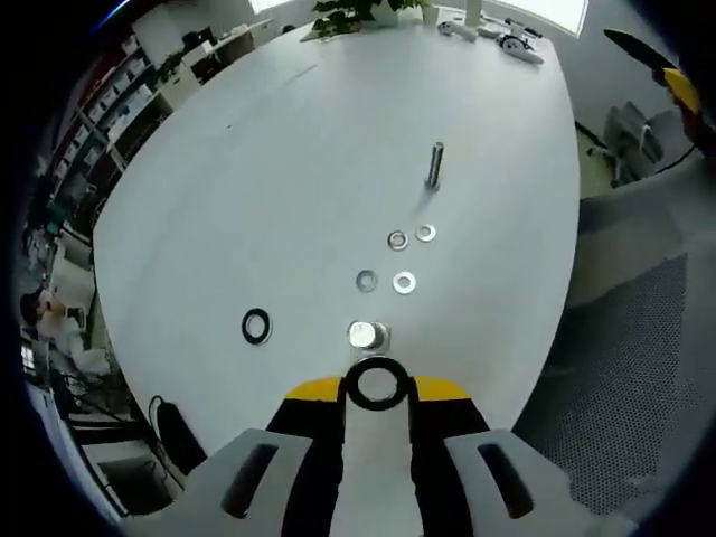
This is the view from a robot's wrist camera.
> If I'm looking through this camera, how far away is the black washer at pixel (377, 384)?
18.6cm
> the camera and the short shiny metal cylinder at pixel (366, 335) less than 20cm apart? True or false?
true
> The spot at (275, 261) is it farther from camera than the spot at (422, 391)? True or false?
true
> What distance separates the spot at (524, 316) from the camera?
19.0cm
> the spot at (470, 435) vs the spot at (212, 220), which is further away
the spot at (212, 220)
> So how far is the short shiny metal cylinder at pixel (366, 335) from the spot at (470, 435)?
8.7cm
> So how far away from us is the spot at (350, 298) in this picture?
21.0cm
